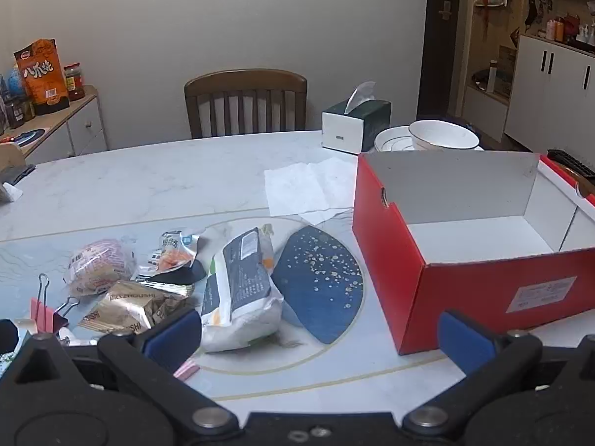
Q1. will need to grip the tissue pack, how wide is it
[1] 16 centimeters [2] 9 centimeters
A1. 2

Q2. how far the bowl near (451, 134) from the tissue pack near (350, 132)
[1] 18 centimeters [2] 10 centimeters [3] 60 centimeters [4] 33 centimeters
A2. 1

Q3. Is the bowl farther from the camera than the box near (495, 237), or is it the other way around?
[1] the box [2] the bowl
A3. 2

